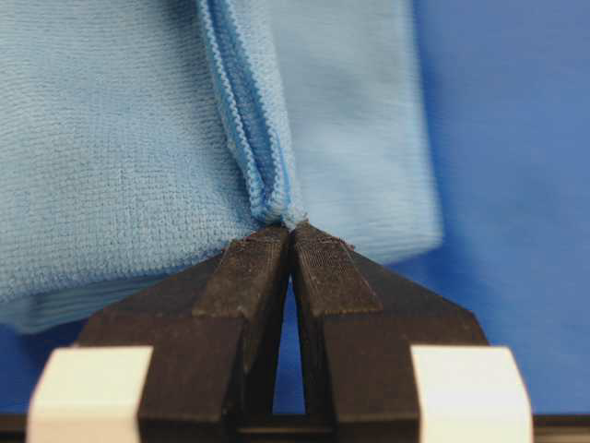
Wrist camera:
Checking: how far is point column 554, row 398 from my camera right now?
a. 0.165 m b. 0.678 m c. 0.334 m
a
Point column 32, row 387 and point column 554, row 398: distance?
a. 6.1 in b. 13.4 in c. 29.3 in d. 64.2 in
a
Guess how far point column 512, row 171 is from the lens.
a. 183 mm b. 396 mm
a
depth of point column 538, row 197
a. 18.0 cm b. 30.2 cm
a
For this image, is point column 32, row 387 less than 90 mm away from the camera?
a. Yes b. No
b
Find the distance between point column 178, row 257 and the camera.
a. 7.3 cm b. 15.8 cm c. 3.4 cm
b
